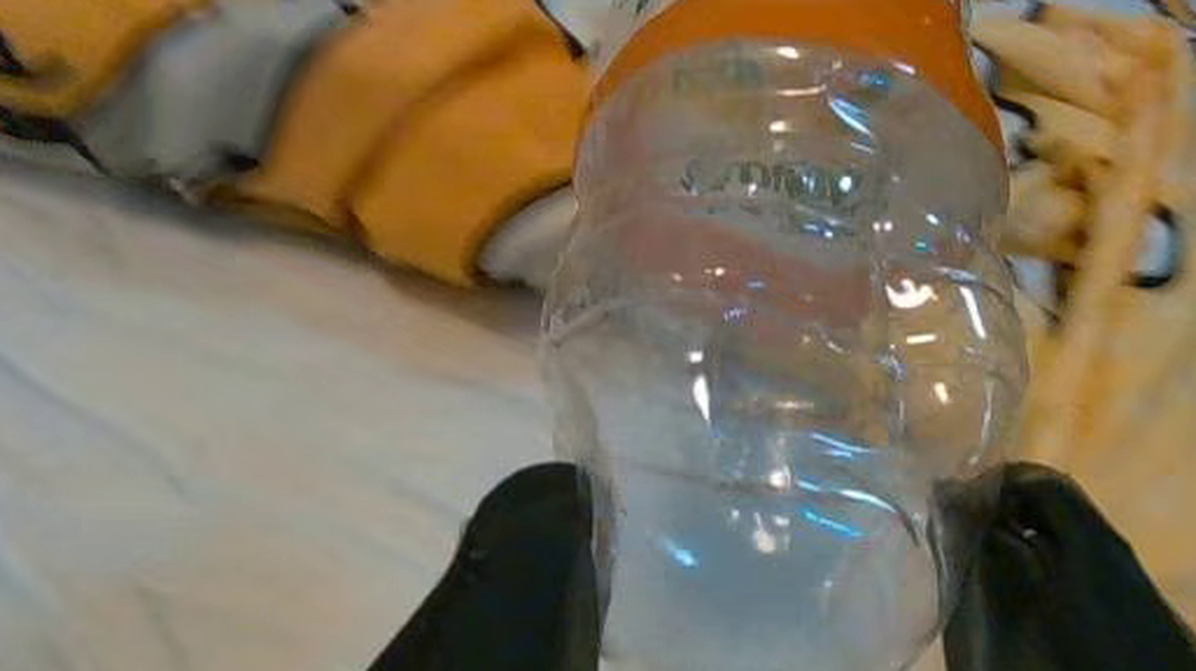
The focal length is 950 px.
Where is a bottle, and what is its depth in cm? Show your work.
Pixel: (784, 350)
Edge pixels: (558, 438), (1008, 438)
Size in the image = 1008 - 558 = 450 px
True size ≈ 4.8 cm
Depth = focal length · true size / size in the image = 950 · 4.8 / 450 = 10.1 cm
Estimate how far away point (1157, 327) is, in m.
0.28
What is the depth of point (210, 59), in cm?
27.5
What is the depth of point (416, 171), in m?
0.28
